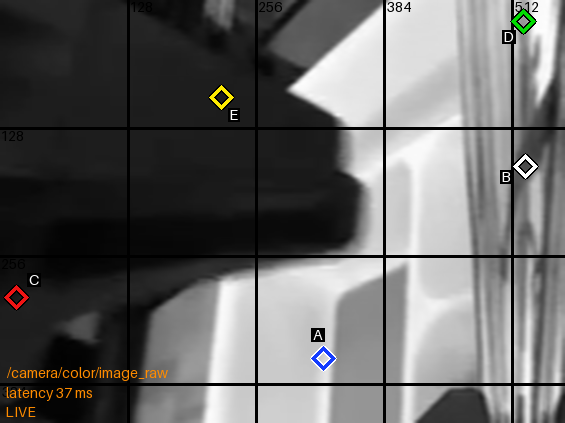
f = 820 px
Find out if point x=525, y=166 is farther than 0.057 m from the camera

yes

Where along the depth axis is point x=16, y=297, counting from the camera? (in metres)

0.145 m

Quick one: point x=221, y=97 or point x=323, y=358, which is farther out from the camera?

point x=323, y=358

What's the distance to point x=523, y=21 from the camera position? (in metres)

0.099 m

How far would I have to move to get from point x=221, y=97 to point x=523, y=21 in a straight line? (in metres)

0.041 m

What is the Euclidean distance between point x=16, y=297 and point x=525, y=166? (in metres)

0.089 m

